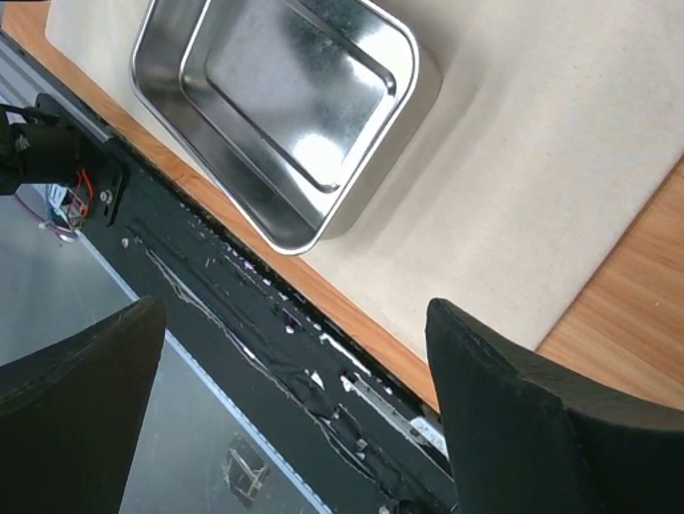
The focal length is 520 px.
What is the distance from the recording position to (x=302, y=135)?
374 mm

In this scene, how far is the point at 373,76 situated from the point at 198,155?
5.49 inches

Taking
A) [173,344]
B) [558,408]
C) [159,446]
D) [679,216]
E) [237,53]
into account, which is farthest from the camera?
[159,446]

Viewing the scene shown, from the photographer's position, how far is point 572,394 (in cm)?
8.2

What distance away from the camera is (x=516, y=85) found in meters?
0.286

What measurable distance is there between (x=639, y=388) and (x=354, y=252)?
0.182m

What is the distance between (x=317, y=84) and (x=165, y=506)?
44.6cm

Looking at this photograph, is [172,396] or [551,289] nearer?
[551,289]

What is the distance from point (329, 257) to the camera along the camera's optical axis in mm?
372

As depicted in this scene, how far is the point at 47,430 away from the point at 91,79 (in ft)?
1.769

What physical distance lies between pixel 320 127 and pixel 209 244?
0.508 ft

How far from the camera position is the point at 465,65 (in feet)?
0.988

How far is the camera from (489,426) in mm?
99

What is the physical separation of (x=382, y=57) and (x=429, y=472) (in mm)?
272

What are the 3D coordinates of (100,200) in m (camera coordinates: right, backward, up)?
(-0.255, -0.531, 0.060)

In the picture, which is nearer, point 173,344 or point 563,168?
point 563,168

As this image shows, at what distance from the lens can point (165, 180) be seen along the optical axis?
48.1cm

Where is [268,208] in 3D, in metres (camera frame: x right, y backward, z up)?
(-0.053, -0.370, 0.035)

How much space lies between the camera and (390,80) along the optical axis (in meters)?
0.328

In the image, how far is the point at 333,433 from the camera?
1.274ft

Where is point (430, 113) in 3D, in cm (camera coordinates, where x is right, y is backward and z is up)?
(5.4, -31.7, 8.7)

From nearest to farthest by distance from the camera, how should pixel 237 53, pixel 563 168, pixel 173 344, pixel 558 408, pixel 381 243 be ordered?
pixel 558 408, pixel 563 168, pixel 381 243, pixel 237 53, pixel 173 344

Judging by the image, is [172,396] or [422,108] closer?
[422,108]
